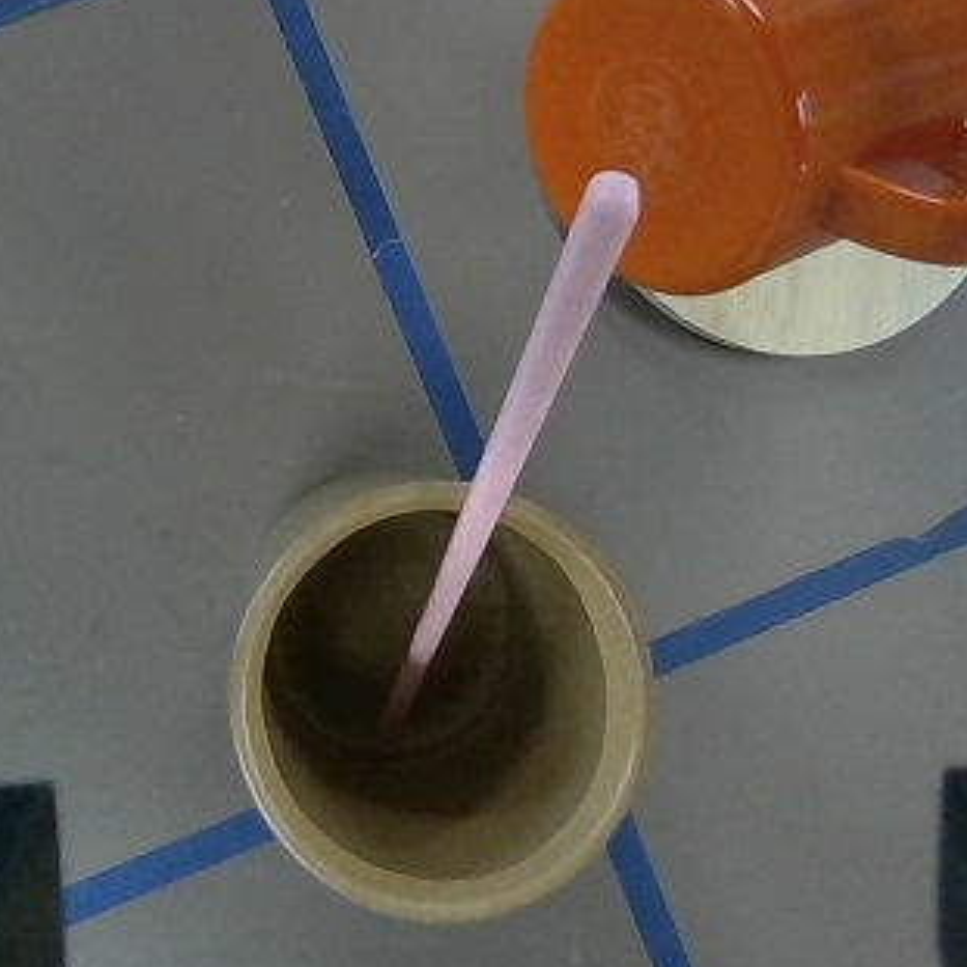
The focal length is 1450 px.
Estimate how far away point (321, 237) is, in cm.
40.9
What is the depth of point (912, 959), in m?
0.401
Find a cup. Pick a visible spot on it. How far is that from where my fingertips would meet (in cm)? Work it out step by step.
Where the fingertips would meet: pixel (489, 807), depth: about 16.0 cm
Cup: pixel (461, 816), depth: about 32.2 cm
Forward = object depth - fingertip depth = 32.2 - 16.0 = 16.2 cm
Right of the fingertips: about 0.6 cm
Down from the fingertips: about 6.0 cm
Total distance = sqrt(forward^2 + right^2 + down^2) = sqrt(16.2^2 + 0.6^2 + 6.0^2) = 17.3 cm
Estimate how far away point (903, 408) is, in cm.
41.7
